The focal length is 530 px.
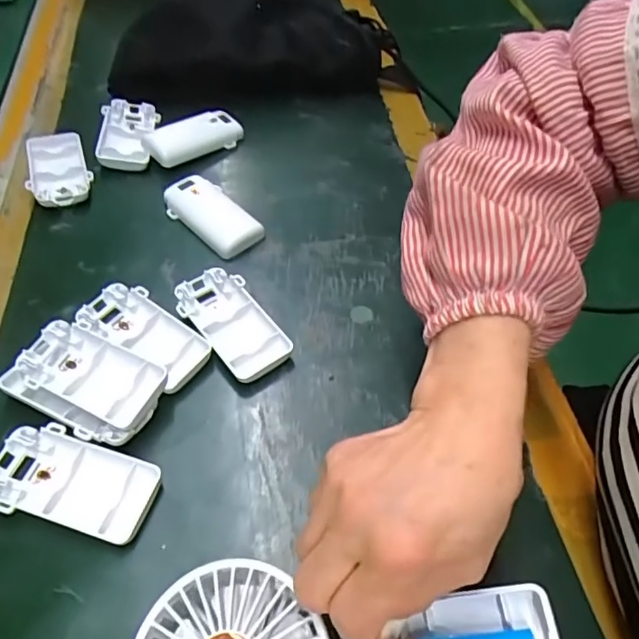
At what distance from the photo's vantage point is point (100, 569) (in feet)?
0.930

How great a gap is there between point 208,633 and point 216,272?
9.58 inches

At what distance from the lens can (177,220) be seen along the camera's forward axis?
0.456m

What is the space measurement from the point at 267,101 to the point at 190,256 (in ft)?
0.808

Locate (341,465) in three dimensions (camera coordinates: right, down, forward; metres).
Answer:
(0.009, 0.063, 0.229)

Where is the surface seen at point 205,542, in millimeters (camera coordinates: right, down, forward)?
(-63, 124, 295)

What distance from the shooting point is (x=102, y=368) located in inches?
13.23

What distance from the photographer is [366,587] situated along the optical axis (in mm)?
203

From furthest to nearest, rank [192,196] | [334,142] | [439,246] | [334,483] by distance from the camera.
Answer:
[334,142] > [192,196] > [439,246] > [334,483]

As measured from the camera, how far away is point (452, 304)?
25.3 cm

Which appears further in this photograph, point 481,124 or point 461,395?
point 481,124

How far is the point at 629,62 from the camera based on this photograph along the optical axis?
0.244 metres

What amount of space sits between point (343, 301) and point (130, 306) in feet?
0.516

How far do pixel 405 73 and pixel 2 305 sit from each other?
47.8 cm

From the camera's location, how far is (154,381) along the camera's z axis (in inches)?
12.91

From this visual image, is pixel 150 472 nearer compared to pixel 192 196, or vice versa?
pixel 150 472

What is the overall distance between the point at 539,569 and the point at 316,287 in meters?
0.236

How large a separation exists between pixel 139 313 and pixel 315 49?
33.5 centimetres

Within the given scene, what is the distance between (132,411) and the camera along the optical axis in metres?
0.318

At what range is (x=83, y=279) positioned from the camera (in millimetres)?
413

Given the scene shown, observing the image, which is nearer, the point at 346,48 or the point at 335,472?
the point at 335,472

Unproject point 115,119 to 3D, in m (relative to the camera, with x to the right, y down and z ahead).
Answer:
(-0.205, -0.200, 0.532)

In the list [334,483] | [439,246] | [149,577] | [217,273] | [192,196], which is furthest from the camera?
[192,196]
